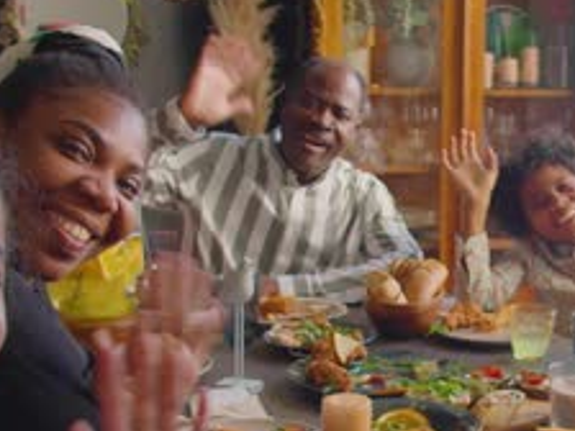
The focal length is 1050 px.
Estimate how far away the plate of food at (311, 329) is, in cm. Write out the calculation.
Edges: (261, 337), (373, 333)
Actual span: about 25.2 cm
Apparent span = sqrt((373 - 261)^2 + (337 - 333)^2) = 112 px
Distance = focal length * actual span / apparent span = 1050 * 25.2 / 112 = 236.2 cm
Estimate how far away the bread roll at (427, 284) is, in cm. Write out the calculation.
Edges: (399, 279), (448, 279)
Actual span: about 11.6 cm
Apparent span = 448 - 399 = 49 px
Distance = focal length * actual span / apparent span = 1050 * 11.6 / 49 = 248.6 cm
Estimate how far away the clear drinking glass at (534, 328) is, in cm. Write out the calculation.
Edges: (531, 302), (531, 362)
Actual span: about 12.7 cm
Apparent span = 362 - 302 = 60 px
Distance = focal length * actual span / apparent span = 1050 * 12.7 / 60 = 222.2 cm
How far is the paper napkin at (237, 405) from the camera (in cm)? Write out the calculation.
Edges: (208, 405), (263, 404)
Actual span: about 9.9 cm
Apparent span = sqrt((263 - 208)^2 + (405 - 404)^2) = 55 px
Distance = focal length * actual span / apparent span = 1050 * 9.9 / 55 = 189.0 cm
